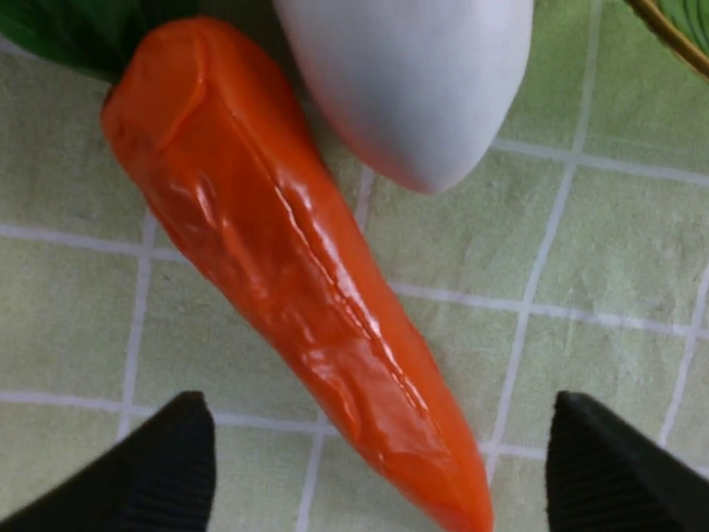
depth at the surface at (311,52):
4.8 in
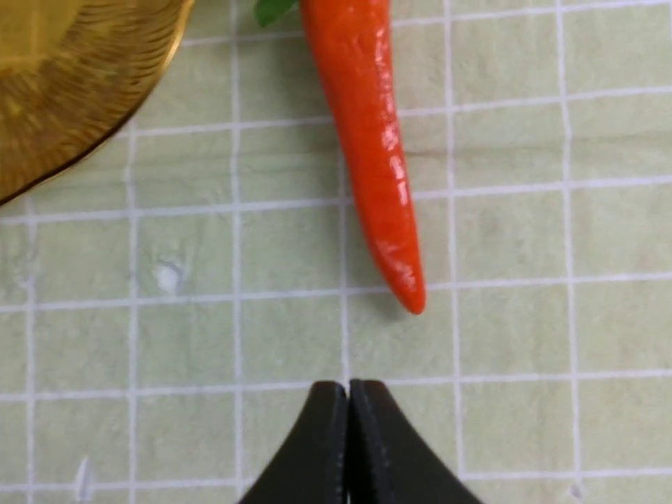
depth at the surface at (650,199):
10.9 in
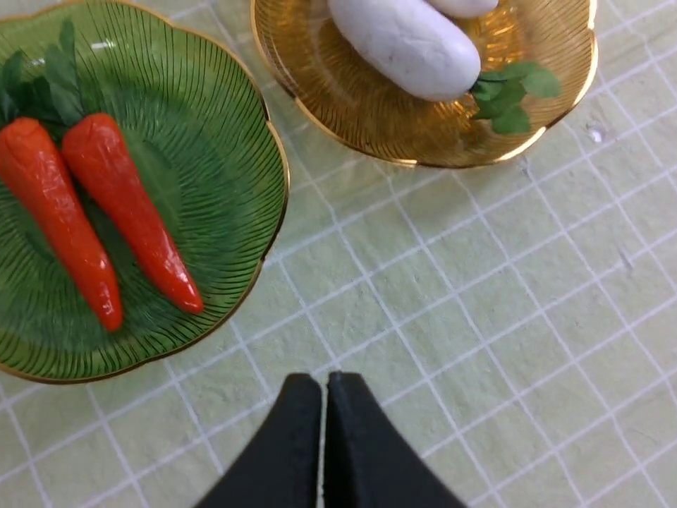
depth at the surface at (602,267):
18.2 in
